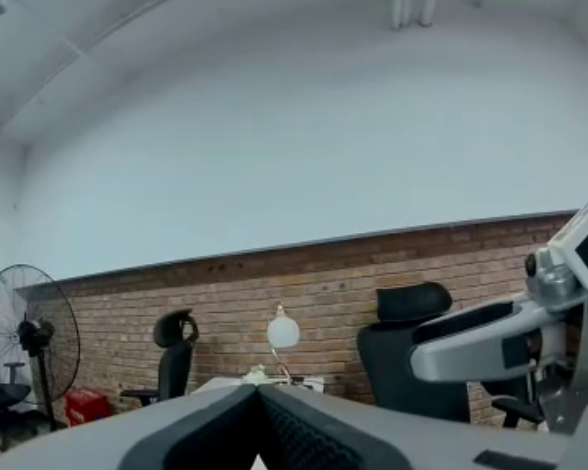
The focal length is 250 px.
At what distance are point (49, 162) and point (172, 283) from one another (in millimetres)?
1971

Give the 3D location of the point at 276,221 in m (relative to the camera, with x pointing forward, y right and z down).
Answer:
(1.222, -0.083, -0.070)

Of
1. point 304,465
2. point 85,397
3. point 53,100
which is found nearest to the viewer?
point 304,465

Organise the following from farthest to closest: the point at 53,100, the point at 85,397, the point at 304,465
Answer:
the point at 53,100
the point at 85,397
the point at 304,465

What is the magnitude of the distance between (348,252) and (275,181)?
1.710 ft

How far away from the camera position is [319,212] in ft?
3.93

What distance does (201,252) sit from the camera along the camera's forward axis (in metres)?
1.25

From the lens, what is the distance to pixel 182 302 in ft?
4.45

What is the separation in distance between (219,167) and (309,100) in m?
0.63

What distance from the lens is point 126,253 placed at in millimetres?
1339

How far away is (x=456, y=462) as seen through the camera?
4.2cm

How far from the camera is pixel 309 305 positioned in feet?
4.09

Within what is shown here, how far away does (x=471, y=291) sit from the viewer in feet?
3.76

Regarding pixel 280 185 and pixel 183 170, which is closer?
pixel 280 185

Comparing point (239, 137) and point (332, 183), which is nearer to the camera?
point (332, 183)

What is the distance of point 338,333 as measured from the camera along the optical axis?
3.913ft

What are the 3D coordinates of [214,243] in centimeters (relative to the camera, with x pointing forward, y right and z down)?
(124.9, -41.3, 4.3)

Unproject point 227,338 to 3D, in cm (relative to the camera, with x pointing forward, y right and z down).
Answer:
(126.6, -36.3, 58.1)

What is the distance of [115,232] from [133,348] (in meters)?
0.81

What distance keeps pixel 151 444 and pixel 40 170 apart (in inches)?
123.91

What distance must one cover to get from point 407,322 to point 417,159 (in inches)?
30.61

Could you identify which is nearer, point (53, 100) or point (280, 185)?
point (280, 185)

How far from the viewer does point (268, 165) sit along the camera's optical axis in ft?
4.23
